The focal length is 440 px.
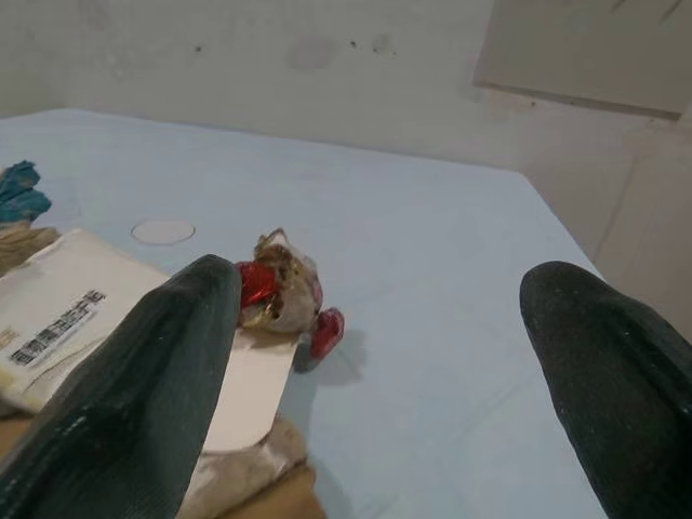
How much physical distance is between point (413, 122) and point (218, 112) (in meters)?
0.364

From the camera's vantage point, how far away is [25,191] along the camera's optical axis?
284mm

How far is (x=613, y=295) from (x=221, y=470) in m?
0.147

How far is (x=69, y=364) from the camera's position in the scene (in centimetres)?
20.1

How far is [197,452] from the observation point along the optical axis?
0.077m

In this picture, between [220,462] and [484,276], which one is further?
[484,276]

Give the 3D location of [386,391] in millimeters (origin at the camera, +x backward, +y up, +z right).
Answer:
(-238, -75, 23)

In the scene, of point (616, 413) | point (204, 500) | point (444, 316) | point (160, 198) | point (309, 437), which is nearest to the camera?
point (616, 413)

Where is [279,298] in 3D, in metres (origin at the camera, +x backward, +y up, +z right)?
(-0.216, -0.022, -0.032)

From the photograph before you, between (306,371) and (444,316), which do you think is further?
(444,316)

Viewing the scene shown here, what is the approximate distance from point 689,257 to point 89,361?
99.0cm

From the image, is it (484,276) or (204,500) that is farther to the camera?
(484,276)

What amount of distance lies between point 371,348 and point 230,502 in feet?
0.437

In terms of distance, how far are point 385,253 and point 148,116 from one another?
665mm

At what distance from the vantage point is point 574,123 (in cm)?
74.6

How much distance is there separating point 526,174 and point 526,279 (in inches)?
29.81

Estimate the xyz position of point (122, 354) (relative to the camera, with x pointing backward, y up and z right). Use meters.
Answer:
(-0.061, -0.014, -0.031)

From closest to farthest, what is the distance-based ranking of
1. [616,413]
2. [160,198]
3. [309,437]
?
[616,413], [309,437], [160,198]

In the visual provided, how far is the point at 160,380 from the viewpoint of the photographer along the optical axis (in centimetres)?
6.1

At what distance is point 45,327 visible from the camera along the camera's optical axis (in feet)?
0.683

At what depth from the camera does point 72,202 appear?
40.2 centimetres

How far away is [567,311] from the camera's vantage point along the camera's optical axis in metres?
0.082

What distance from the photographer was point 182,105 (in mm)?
830
